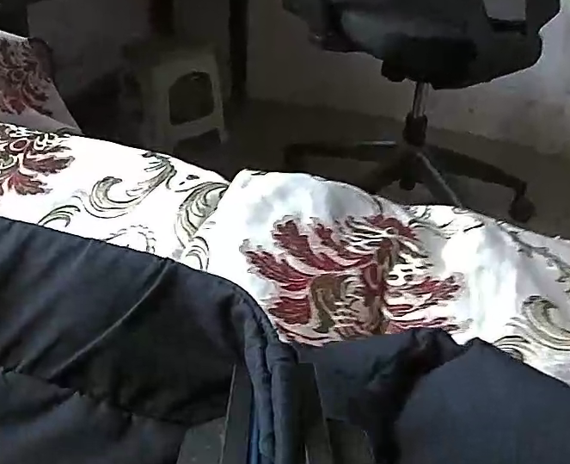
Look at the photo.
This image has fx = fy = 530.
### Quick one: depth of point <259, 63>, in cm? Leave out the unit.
181.3

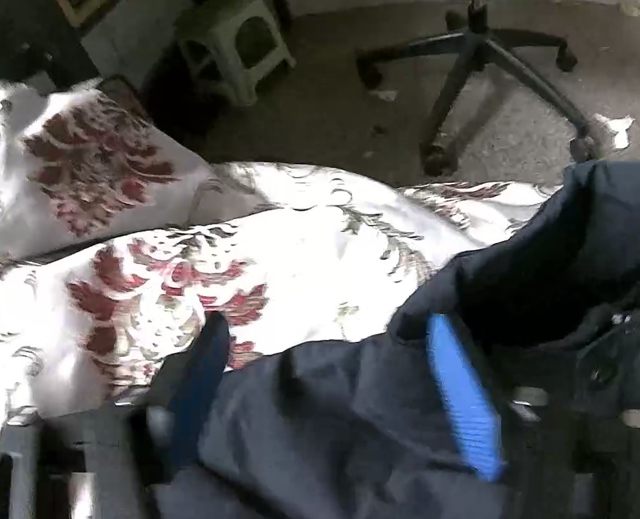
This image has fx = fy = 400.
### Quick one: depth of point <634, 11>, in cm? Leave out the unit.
98.7

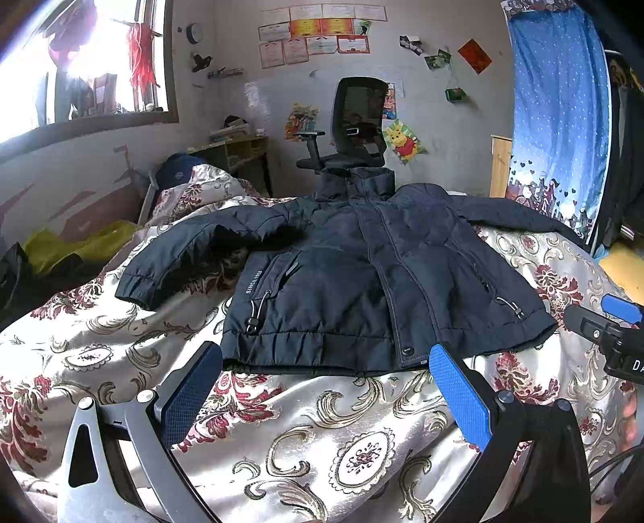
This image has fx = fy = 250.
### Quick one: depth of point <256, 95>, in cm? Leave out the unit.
167.9

